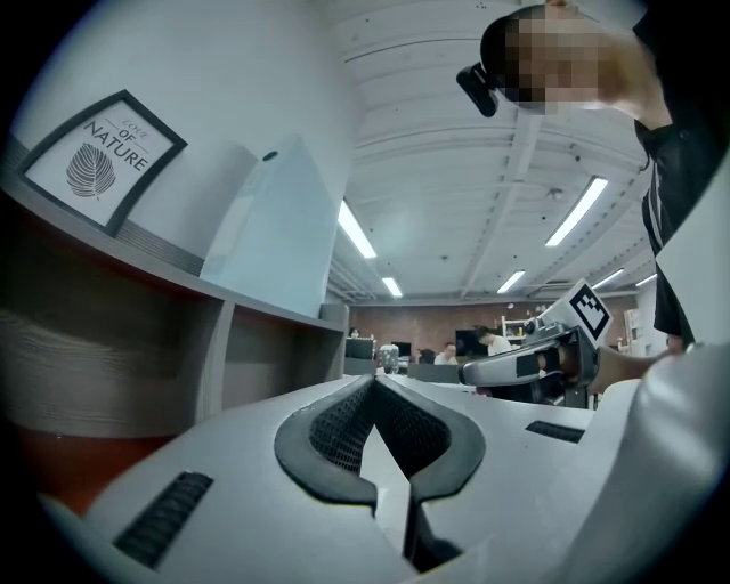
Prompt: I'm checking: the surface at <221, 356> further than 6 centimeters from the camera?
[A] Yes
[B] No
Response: A

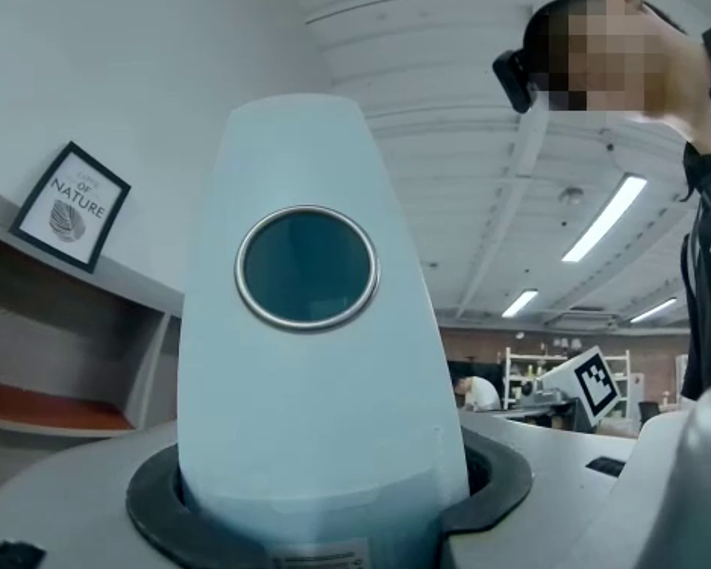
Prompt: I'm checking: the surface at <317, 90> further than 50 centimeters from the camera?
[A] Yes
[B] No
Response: A

